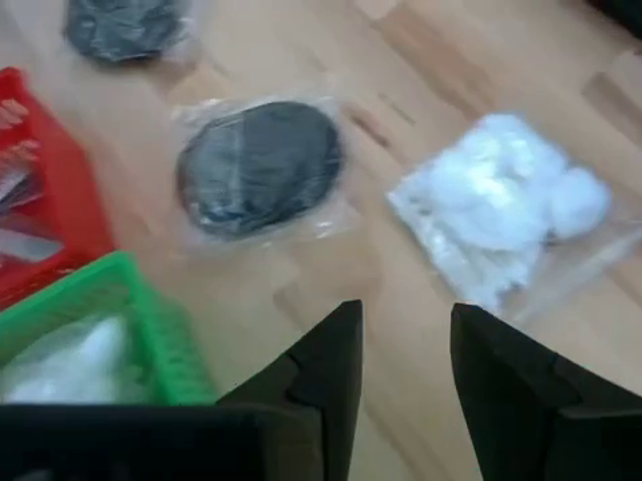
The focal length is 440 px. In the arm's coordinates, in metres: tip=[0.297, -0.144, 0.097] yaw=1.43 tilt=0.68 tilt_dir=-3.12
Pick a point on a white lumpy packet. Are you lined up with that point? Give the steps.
White lumpy packet: at (499, 201)
Going straight down, the gripper lands at: (415, 347)
Offset right in the image ≈ 0.040 m
Offset up in the image ≈ 0.062 m
Image right, in the arm's axes = (cos(yaw), sin(yaw)) = (cos(1.43), sin(1.43)) = (0.140, 0.990)
Image up, in the arm's axes = (-sin(yaw), cos(yaw)) = (-0.990, 0.140)
Move = offset right · image right + offset up · image up = 0.040 · (0.140, 0.990) + 0.062 · (-0.990, 0.140) = (-0.056, 0.048) m
Target = tip + move = (0.297, -0.144) + (-0.056, 0.048) = (0.241, -0.096) m
Length of the move = √((-0.056)² + 0.048²) = 0.074 m
Lined up (within 0.02 m)? 0.074 ≥ 0.02, so no
